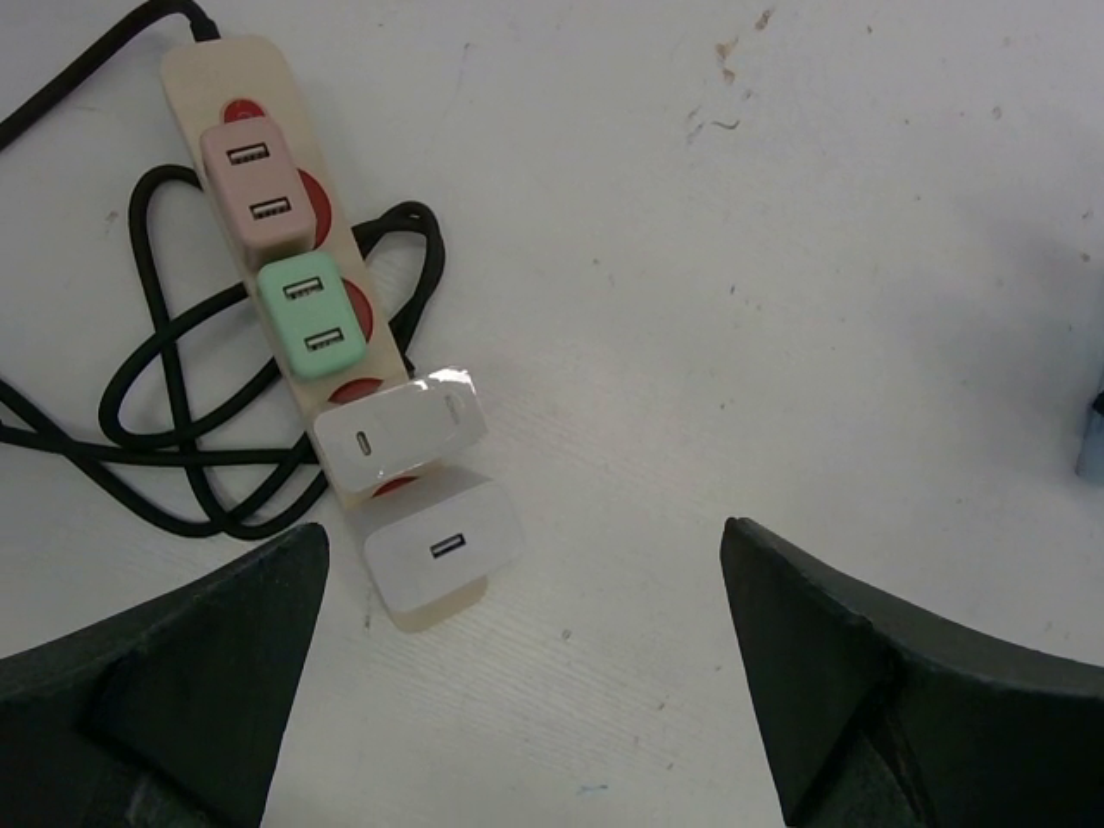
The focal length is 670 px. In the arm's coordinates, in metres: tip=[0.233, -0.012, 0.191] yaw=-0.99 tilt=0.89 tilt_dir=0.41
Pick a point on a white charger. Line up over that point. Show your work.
White charger: pixel (373, 439)
Going straight down, the gripper lands at: (481, 497)
Offset right in the picture ≈ -0.037 m
Offset up in the picture ≈ 0.021 m
Picture right, in the arm's axes = (cos(yaw), sin(yaw)) = (cos(-0.99), sin(-0.99)) = (0.549, -0.836)
Picture up, in the arm's axes = (-sin(yaw), cos(yaw)) = (0.836, 0.549)
Move = offset right × picture right + offset up × picture up = -0.037 × (0.549, -0.836) + 0.021 × (0.836, 0.549) = (-0.003, 0.042) m
Goal = tip + move = (0.233, -0.012) + (-0.003, 0.042) = (0.230, 0.030) m
Distance to move = √((-0.003)² + 0.042²) = 0.042 m
Lined up to begin with (within 0.02 m)? 0.042 ≥ 0.02, so no
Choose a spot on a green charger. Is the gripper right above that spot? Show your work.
Green charger: pixel (304, 297)
Going straight down, the gripper lands at: (481, 497)
Offset right in the picture ≈ -0.060 m
Offset up in the picture ≈ 0.068 m
Picture right, in the arm's axes = (cos(yaw), sin(yaw)) = (cos(-0.99), sin(-0.99)) = (0.549, -0.836)
Picture up, in the arm's axes = (-sin(yaw), cos(yaw)) = (0.836, 0.549)
Move = offset right × picture right + offset up × picture up = -0.060 × (0.549, -0.836) + 0.068 × (0.836, 0.549) = (0.024, 0.087) m
Goal = tip + move = (0.233, -0.012) + (0.024, 0.087) = (0.257, 0.075) m
Distance to move = √(0.024² + 0.087²) = 0.090 m
Lined up (within 0.02 m)? 0.090 ≥ 0.02, so no
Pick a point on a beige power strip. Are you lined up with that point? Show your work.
Beige power strip: pixel (216, 81)
Going straight down, the gripper lands at: (481, 497)
Offset right in the picture ≈ -0.098 m
Offset up in the picture ≈ 0.155 m
Picture right, in the arm's axes = (cos(yaw), sin(yaw)) = (cos(-0.99), sin(-0.99)) = (0.549, -0.836)
Picture up, in the arm's axes = (-sin(yaw), cos(yaw)) = (0.836, 0.549)
Move = offset right × picture right + offset up × picture up = -0.098 × (0.549, -0.836) + 0.155 × (0.836, 0.549) = (0.076, 0.167) m
Goal = tip + move = (0.233, -0.012) + (0.076, 0.167) = (0.309, 0.155) m
Distance to move = √(0.076² + 0.167²) = 0.183 m
Lined up (within 0.02 m)? 0.183 ≥ 0.02, so no
